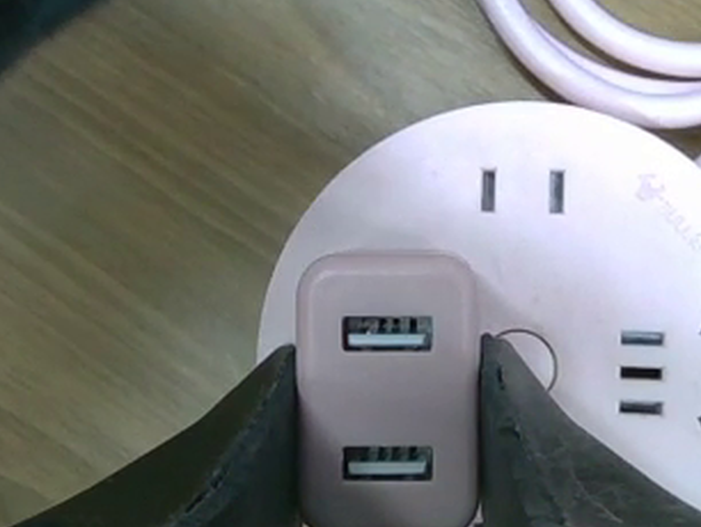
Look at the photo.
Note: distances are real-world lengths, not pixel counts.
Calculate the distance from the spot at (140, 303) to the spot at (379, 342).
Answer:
9.0 cm
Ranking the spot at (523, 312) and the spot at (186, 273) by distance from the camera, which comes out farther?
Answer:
The spot at (186, 273)
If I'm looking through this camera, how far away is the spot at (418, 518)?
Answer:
7.9 cm
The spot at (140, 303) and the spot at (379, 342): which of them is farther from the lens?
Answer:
The spot at (140, 303)
